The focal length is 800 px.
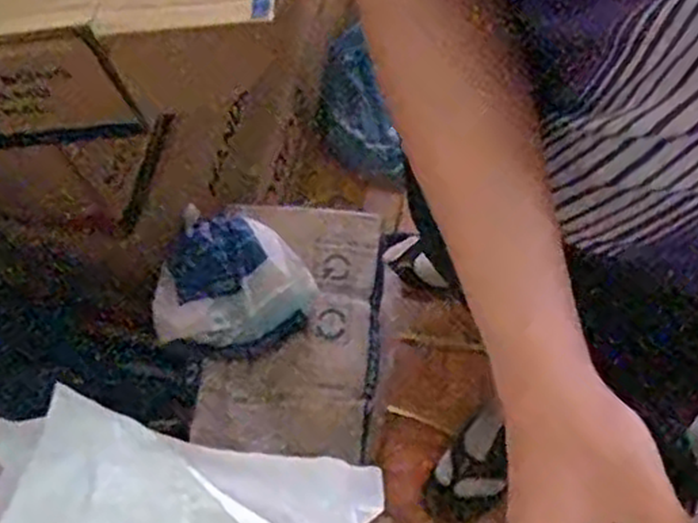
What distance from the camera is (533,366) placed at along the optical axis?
360 mm

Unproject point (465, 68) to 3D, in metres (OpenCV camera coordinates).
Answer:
(0.056, -0.092, 0.384)

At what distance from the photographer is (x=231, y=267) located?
1.066 m

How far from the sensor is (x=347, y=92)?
4.980ft

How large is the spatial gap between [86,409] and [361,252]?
0.482m

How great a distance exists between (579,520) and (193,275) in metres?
0.786

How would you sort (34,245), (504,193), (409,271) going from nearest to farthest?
1. (504,193)
2. (34,245)
3. (409,271)

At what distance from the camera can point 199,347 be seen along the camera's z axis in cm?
103.7

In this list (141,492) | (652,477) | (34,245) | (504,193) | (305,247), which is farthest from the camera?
(305,247)

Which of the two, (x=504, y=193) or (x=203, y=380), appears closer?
(x=504, y=193)

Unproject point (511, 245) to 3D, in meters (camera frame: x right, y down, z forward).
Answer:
(0.077, -0.007, 0.381)

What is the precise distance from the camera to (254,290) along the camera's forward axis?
1.058 metres

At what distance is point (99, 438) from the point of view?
27.90 inches

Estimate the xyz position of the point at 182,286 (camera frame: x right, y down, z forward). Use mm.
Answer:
(-216, 32, 1042)

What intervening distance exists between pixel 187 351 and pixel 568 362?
0.747 meters

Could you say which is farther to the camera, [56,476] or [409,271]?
[409,271]

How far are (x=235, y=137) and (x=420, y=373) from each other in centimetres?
48.8

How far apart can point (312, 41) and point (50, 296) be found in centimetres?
64.0

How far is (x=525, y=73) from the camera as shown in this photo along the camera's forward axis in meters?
0.383

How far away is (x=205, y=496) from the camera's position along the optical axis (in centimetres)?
67.9

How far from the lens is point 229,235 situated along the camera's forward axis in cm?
108.0

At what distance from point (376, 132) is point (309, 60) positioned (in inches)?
8.49
